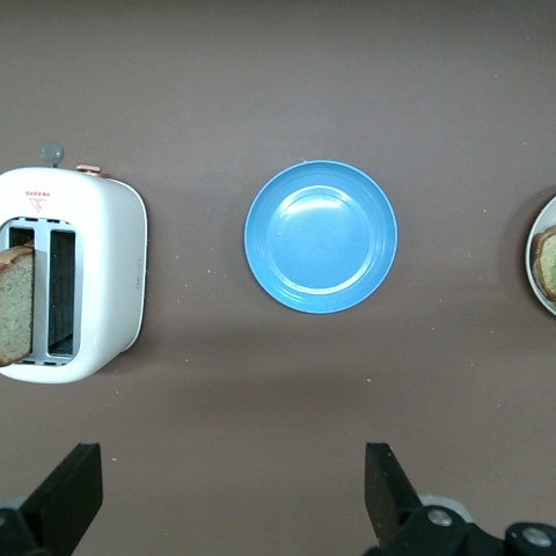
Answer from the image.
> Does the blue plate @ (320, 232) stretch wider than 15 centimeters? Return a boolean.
true
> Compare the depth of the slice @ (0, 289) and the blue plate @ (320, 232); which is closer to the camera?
the slice
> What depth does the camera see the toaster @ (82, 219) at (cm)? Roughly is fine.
44 centimeters
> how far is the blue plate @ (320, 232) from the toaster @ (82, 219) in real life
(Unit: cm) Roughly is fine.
30 centimeters
